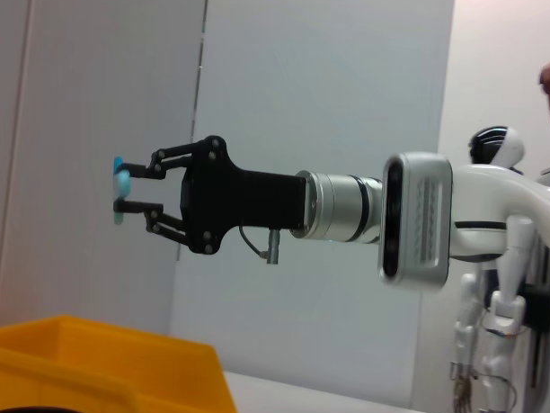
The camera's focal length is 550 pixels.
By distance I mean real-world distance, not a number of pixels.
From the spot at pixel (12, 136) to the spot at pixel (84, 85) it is 0.13 m.
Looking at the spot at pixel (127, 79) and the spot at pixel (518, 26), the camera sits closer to the spot at pixel (127, 79).
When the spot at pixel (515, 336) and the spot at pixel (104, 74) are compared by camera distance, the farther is the spot at pixel (515, 336).
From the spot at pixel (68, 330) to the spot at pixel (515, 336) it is 1.60 m.
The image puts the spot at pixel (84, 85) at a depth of 0.64 m.
